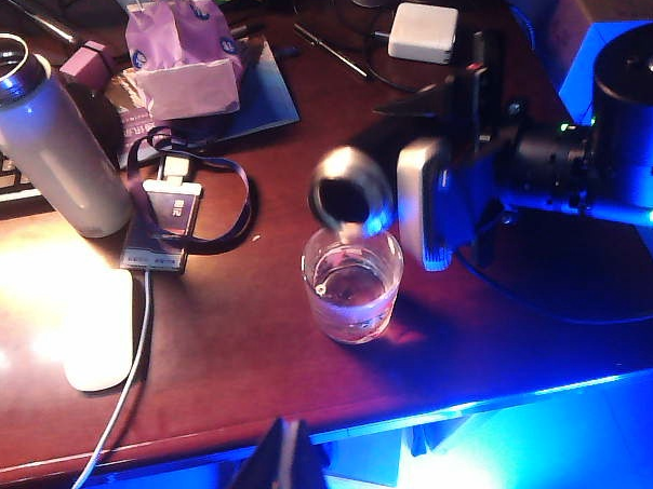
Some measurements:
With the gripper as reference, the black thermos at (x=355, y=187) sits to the right.
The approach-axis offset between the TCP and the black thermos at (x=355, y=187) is 208 mm.
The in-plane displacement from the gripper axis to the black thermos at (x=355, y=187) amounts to 18 mm to the right and 41 mm down.
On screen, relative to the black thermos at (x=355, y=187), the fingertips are lower.
